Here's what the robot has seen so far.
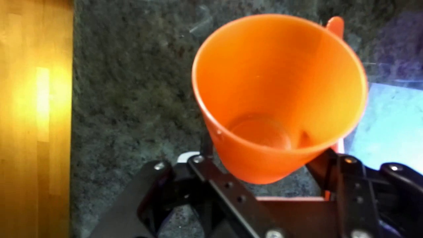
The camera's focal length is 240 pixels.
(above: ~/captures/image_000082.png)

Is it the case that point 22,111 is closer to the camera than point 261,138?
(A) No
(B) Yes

(A) No

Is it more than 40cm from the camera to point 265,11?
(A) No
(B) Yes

(A) No

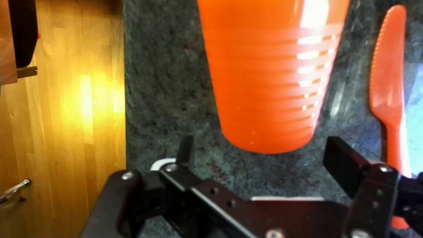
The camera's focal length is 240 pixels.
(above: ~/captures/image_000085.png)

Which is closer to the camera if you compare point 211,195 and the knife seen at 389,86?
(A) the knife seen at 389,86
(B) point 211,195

(B) point 211,195

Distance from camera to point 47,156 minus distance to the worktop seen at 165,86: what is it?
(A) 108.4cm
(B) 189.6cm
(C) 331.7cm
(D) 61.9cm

(A) 108.4cm

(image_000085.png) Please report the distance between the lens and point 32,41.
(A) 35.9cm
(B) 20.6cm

(A) 35.9cm

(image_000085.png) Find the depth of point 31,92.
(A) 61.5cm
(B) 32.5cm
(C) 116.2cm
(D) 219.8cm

(C) 116.2cm

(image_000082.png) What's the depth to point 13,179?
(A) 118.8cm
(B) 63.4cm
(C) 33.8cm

(A) 118.8cm

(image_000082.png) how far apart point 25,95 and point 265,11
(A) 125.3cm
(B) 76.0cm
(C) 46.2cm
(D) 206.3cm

(A) 125.3cm

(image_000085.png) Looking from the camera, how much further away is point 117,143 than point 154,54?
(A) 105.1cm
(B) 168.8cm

(A) 105.1cm

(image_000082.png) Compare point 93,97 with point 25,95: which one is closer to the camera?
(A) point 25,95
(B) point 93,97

(B) point 93,97

